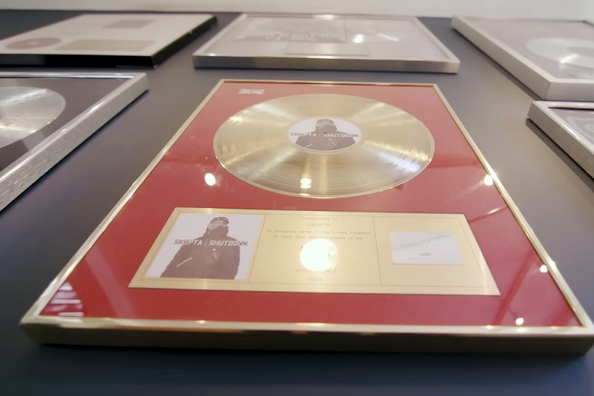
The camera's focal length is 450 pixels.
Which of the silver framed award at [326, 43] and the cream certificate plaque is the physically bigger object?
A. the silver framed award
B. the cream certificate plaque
A. the silver framed award
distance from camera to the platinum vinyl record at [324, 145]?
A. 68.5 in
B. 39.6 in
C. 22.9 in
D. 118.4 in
C. 22.9 in
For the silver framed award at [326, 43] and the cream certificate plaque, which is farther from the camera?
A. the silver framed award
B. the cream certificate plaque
A. the silver framed award
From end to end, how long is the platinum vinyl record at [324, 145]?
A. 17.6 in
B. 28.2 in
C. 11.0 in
C. 11.0 in
